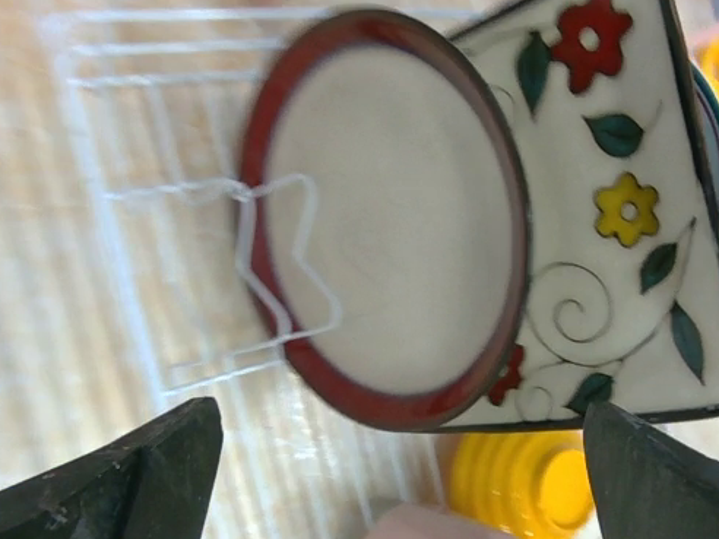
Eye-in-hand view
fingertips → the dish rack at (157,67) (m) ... 0.323
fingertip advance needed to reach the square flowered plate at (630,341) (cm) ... 11.9
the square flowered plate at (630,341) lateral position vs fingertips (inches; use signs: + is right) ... 4.5
